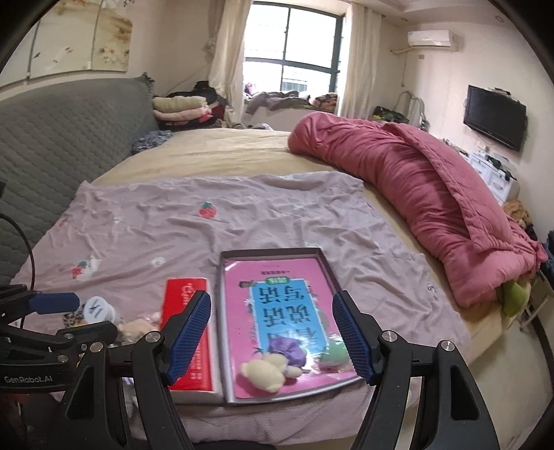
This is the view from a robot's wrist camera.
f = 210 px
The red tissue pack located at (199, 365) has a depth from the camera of 0.207 m.
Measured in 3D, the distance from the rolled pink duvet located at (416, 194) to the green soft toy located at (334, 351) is 0.583 m.
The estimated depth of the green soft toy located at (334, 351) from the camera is 0.275 m.
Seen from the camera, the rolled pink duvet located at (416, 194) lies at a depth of 0.586 m.
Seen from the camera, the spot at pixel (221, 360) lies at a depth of 0.278 m.
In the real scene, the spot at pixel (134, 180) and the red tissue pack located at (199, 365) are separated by 0.869 m, point to point.
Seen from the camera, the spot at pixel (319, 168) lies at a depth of 1.026 m.
